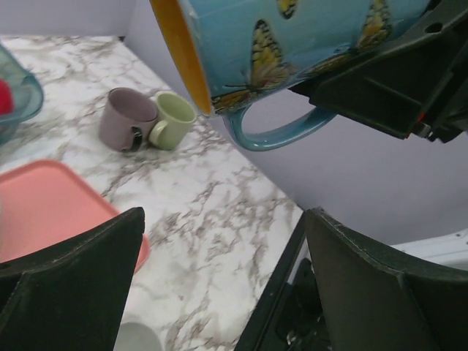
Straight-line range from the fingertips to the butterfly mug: 7.9 cm.
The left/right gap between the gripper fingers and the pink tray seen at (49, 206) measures 25.6 cm left.
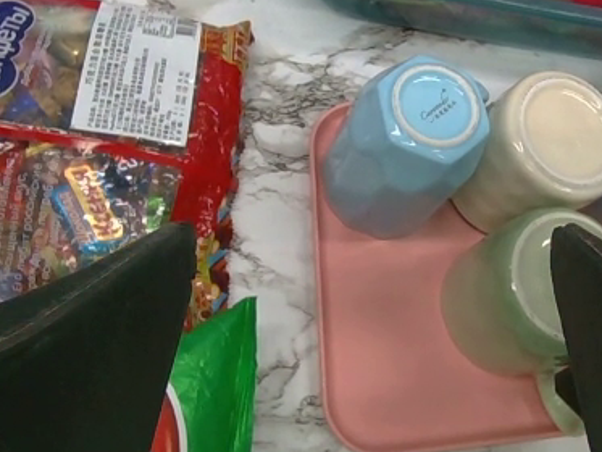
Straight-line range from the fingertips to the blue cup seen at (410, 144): 16.7 cm.
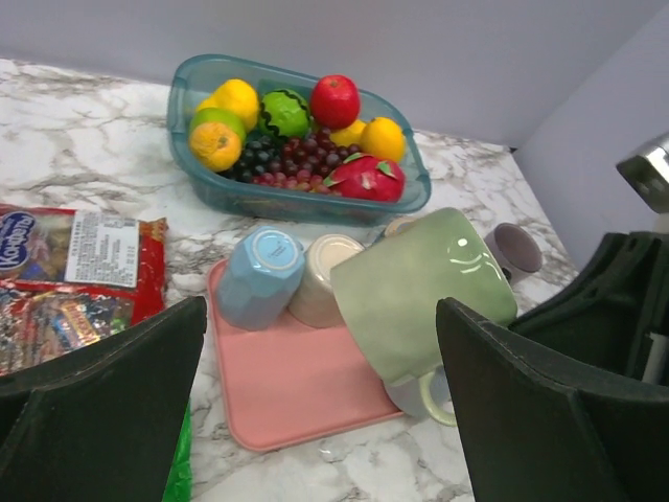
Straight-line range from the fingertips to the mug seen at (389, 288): 8.6 cm.
